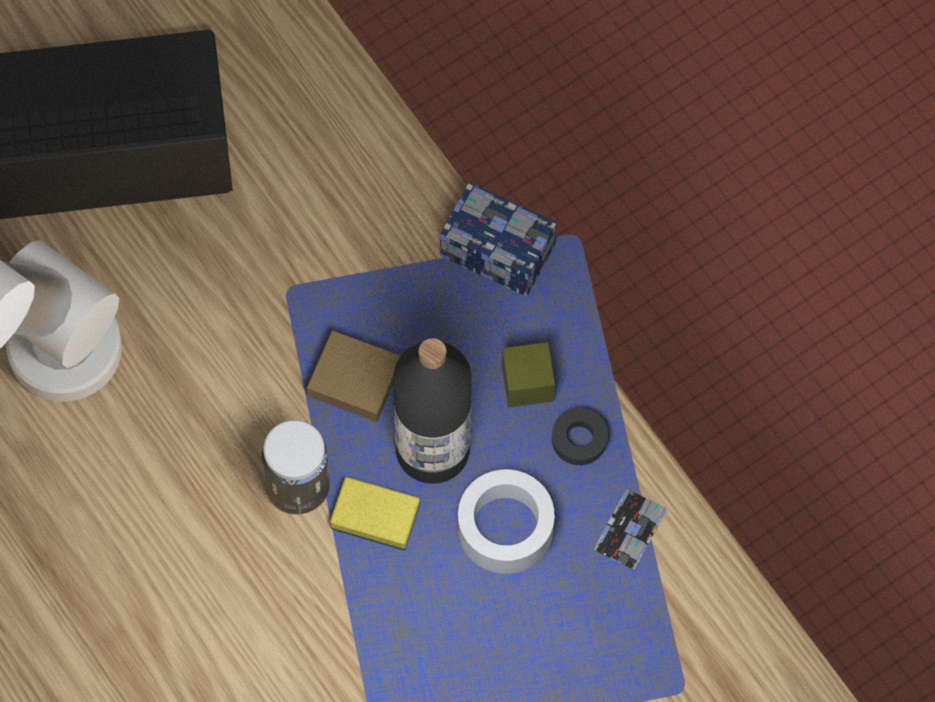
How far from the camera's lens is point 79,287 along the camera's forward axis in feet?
13.428

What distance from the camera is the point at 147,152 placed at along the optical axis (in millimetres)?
4159

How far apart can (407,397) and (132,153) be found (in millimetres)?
460

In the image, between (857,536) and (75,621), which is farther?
(857,536)

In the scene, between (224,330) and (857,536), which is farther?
(857,536)

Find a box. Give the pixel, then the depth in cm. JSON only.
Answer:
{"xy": [353, 376], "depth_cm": 422.6}

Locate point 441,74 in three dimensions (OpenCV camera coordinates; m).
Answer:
(-0.037, -0.395, 5.100)

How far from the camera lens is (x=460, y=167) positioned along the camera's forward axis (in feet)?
16.555

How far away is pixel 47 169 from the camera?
4.173 m

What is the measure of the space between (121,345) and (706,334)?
1012mm

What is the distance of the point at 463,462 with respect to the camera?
419.6cm

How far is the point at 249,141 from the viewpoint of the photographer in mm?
4372

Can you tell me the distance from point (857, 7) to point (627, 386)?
2.232 feet

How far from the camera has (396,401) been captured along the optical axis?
403.6cm

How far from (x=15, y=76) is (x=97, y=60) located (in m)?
0.103

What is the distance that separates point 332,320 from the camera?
4284 millimetres

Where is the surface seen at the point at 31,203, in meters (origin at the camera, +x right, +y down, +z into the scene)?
(-0.525, -0.177, 4.287)

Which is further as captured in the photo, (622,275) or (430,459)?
(622,275)
